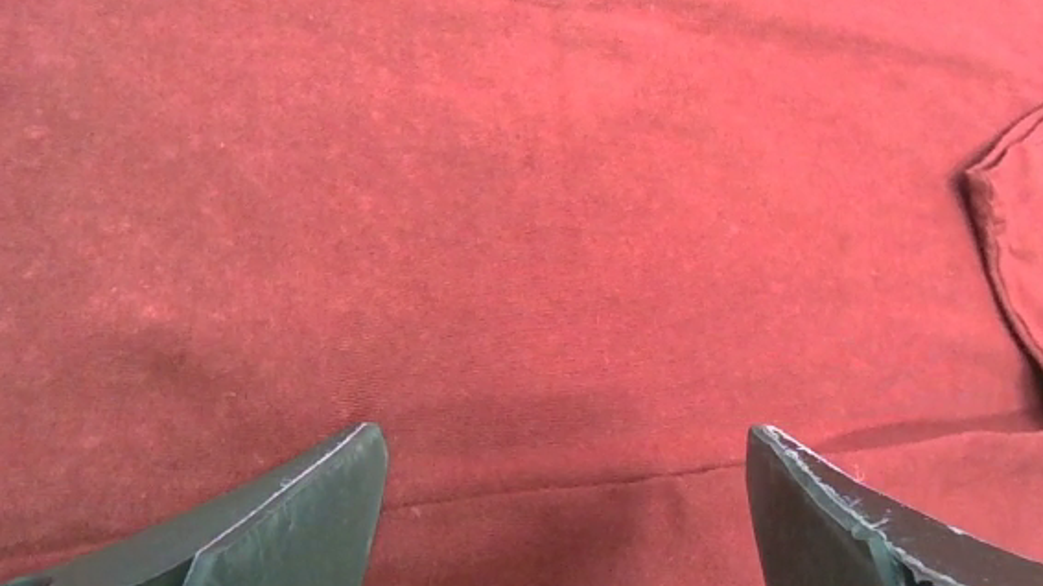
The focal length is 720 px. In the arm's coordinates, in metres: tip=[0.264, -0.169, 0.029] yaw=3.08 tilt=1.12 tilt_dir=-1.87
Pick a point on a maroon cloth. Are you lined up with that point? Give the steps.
Maroon cloth: pixel (555, 179)
Going straight down, the gripper lands at: (522, 448)
Error right in the image ≈ 0.006 m
Error up in the image ≈ 0.067 m
Image right, in the arm's axes = (cos(yaw), sin(yaw)) = (cos(3.08), sin(3.08)) = (-0.998, 0.062)
Image up, in the arm's axes = (-sin(yaw), cos(yaw)) = (-0.062, -0.998)
Move = error right × image right + error up × image up = 0.006 × (-0.998, 0.062) + 0.067 × (-0.062, -0.998) = (-0.010, -0.066) m
Target = tip + move = (0.264, -0.169) + (-0.010, -0.066) = (0.254, -0.235) m
Length of the move = √((-0.010)² + (-0.066)²) = 0.067 m
Lined up (within 0.02 m)? 0.067 ≥ 0.02, so no
